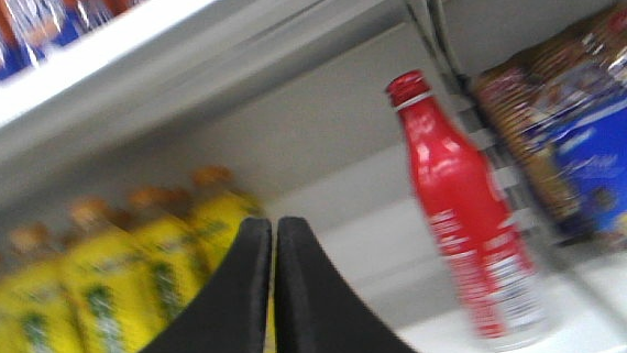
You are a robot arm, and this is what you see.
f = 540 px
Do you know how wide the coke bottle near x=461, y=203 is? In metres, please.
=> Roughly 0.051 m.
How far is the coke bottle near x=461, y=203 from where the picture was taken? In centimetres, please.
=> Roughly 36.1 cm.
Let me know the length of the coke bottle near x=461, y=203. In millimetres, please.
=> Roughly 180 mm.
